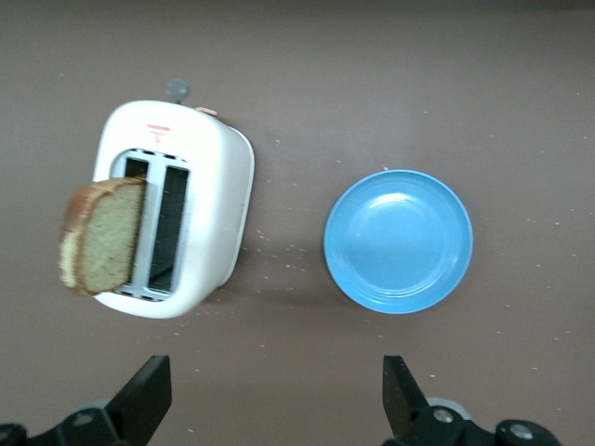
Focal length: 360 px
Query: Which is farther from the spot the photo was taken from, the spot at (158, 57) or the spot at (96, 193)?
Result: the spot at (158, 57)
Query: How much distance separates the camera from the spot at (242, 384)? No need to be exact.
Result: about 54 cm
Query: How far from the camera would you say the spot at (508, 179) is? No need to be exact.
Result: about 49 cm
